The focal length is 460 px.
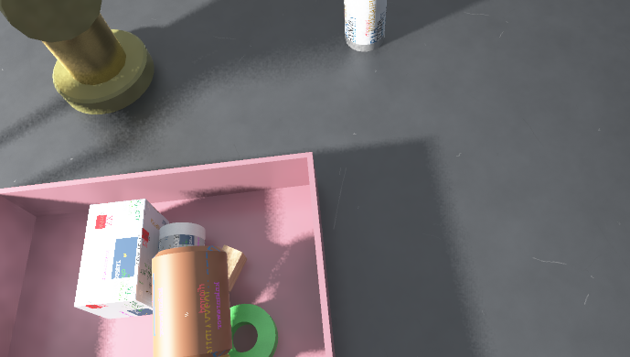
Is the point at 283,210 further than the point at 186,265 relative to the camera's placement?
Yes

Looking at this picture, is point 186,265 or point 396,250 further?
point 396,250

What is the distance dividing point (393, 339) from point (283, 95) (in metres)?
0.367

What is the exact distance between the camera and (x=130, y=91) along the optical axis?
0.666 meters

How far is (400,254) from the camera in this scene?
0.549 metres

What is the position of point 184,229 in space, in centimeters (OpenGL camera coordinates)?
(-15.0, -5.8, -52.9)

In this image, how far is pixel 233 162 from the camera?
53.9cm

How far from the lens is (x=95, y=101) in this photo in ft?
2.140

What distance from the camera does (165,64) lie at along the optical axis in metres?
0.716

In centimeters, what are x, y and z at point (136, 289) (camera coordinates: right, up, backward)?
(-18.5, -11.5, -47.7)

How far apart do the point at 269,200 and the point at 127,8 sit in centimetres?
44.9

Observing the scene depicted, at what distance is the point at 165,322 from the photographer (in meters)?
0.424

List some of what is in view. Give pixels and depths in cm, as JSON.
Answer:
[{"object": "box", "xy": [119, 259], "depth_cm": 49.3}, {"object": "jar", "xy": [191, 312], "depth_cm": 42.4}]

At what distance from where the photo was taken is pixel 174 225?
530 millimetres

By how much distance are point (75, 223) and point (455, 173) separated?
0.499 meters

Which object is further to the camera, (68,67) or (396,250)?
(68,67)

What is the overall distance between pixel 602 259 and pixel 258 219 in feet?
1.354

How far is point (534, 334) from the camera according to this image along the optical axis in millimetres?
495
